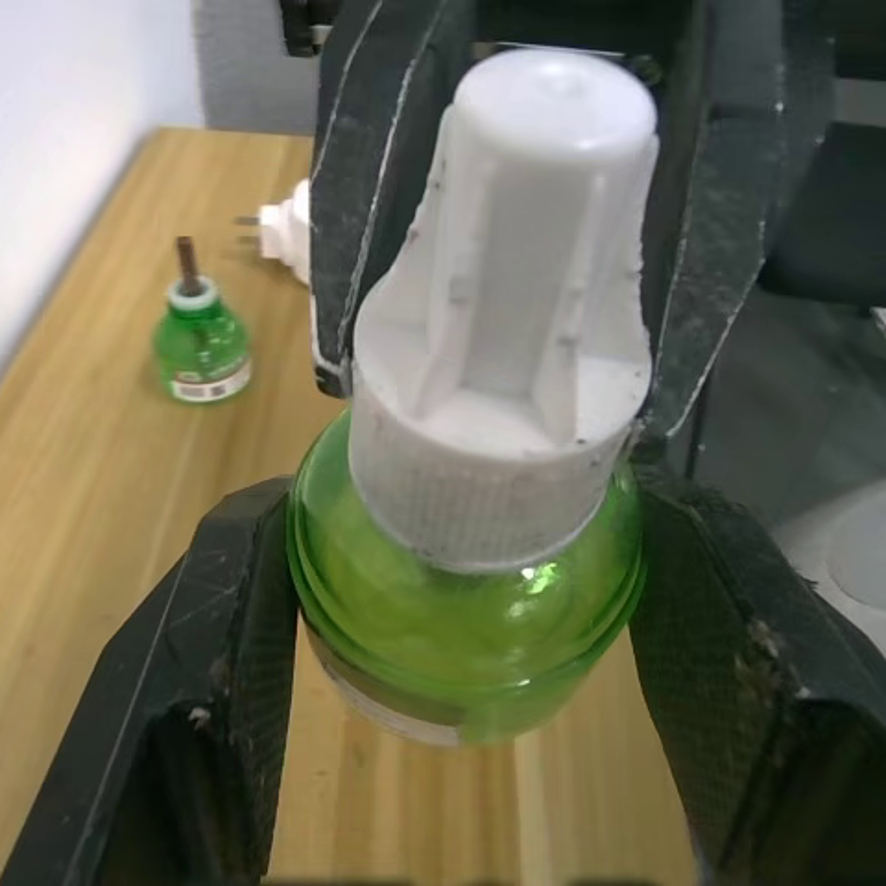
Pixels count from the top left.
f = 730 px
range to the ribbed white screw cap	65 mm
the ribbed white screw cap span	43 mm
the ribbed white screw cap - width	23 mm
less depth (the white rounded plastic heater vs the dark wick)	the dark wick
